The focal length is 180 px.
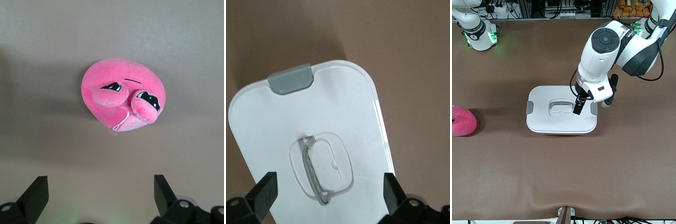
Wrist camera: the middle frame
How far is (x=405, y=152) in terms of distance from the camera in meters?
0.47

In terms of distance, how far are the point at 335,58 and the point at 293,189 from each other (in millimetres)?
282

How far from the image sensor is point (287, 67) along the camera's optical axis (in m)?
0.40

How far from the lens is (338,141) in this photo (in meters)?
0.30

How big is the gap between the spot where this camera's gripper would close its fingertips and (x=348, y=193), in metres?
0.18

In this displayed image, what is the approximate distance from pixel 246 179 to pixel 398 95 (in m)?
0.44

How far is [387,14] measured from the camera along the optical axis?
15.31 inches

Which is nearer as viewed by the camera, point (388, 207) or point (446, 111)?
point (388, 207)

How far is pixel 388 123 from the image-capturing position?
0.45 meters

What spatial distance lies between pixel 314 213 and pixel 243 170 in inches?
9.24

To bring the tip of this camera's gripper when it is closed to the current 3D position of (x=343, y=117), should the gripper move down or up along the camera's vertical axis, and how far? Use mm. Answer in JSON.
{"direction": "up", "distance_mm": 56}

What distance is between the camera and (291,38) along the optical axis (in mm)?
390

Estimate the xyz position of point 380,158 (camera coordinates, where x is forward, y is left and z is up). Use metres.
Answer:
(0.310, -0.074, -0.081)

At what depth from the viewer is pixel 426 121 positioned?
457 millimetres

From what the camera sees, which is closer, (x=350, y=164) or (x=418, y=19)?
(x=350, y=164)

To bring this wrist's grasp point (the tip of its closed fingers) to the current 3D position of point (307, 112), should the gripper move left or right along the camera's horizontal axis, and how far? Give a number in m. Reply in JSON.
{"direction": "left", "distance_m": 0.040}

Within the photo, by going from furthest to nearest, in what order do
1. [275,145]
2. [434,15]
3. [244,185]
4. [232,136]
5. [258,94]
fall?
1. [244,185]
2. [232,136]
3. [434,15]
4. [275,145]
5. [258,94]

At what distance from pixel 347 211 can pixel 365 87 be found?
23.1cm

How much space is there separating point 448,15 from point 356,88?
0.31 meters

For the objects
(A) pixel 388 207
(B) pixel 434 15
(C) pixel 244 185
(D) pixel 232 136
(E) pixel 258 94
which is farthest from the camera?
(C) pixel 244 185

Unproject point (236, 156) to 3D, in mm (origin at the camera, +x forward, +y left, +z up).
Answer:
(447, 250, -111)

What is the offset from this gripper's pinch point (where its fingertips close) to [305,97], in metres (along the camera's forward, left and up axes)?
(0.109, 0.042, 0.086)

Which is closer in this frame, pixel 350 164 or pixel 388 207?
pixel 388 207

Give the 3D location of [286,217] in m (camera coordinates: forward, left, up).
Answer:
(0.330, 0.095, -0.194)

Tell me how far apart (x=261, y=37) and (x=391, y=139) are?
38.7cm

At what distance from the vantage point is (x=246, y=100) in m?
0.27

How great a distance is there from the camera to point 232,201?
10.6cm
